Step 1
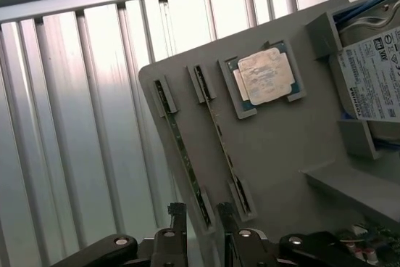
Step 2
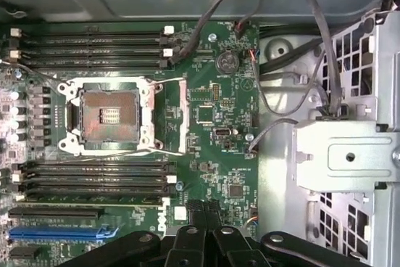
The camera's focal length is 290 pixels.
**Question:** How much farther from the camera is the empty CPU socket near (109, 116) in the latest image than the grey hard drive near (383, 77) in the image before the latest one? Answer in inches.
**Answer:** 3.2 inches

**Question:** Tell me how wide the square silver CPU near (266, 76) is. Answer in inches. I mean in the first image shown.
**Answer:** 2.0 inches

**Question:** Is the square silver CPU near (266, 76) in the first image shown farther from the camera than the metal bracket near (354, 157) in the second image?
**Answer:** yes

